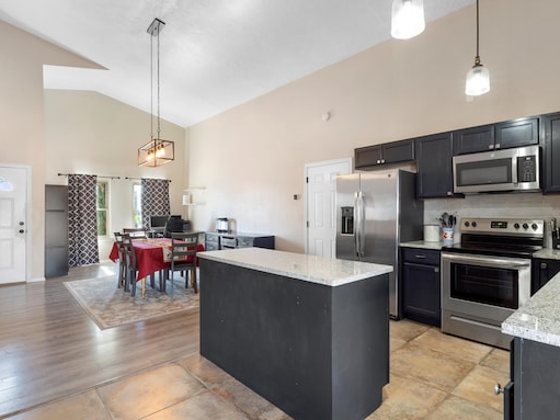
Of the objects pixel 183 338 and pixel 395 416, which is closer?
pixel 395 416

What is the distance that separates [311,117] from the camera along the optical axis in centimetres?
531

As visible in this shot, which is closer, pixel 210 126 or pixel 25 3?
pixel 25 3

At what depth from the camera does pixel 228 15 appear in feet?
13.4

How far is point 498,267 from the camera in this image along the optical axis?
9.35 feet

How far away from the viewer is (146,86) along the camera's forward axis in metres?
6.77

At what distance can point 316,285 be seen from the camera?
1.82m

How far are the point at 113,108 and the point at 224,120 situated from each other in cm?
278

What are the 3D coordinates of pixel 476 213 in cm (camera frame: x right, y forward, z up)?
(218, 348, -3)

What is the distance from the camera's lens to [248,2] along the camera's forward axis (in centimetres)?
380

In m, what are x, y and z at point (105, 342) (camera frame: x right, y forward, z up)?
(-1.68, 3.12, -1.27)

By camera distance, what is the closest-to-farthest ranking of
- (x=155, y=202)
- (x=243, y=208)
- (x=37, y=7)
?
(x=37, y=7), (x=243, y=208), (x=155, y=202)

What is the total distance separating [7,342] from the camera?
3.15m

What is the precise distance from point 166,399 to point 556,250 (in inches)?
137

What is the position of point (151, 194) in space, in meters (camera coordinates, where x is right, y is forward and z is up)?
(-3.30, 8.30, 0.40)

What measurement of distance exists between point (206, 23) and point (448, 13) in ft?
9.96

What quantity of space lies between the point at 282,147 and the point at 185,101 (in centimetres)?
282

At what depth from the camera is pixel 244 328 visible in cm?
234

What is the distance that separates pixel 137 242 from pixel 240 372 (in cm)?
361

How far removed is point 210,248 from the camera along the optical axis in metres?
7.28

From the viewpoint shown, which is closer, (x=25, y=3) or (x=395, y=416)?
(x=395, y=416)

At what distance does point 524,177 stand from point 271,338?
2743 millimetres

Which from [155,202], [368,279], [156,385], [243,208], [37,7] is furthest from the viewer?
[155,202]
